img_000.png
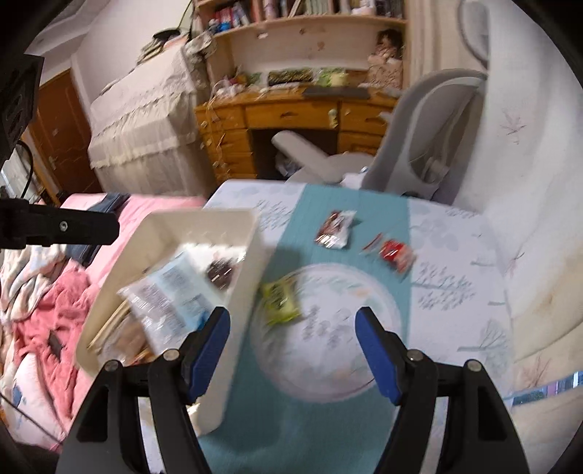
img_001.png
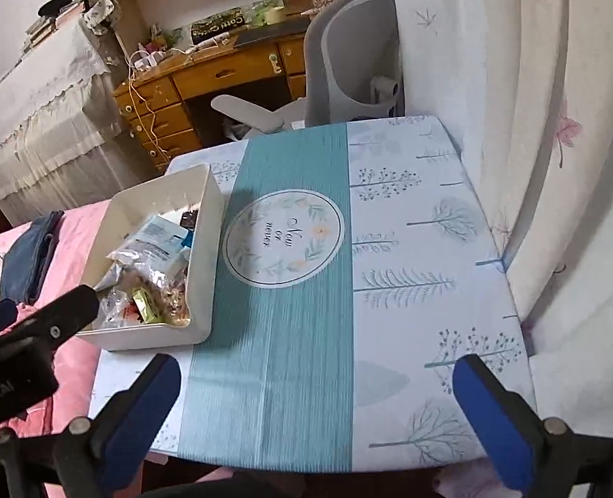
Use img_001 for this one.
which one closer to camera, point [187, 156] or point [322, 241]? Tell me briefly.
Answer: Point [322, 241], it seems.
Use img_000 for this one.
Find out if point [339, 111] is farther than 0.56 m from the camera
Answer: Yes.
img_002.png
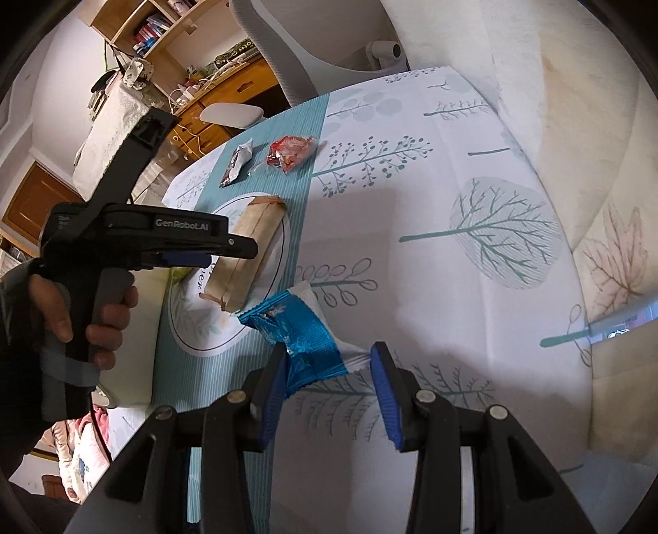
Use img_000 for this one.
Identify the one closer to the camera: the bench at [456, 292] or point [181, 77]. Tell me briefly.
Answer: The bench at [456, 292] is nearer the lens.
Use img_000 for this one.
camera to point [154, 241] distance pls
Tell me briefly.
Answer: Approximately 0.382 m.
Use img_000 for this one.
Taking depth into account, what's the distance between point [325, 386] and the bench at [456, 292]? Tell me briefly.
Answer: Around 0.251 m, point to point.
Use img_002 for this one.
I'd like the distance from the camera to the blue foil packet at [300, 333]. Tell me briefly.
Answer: That's 0.122 m.
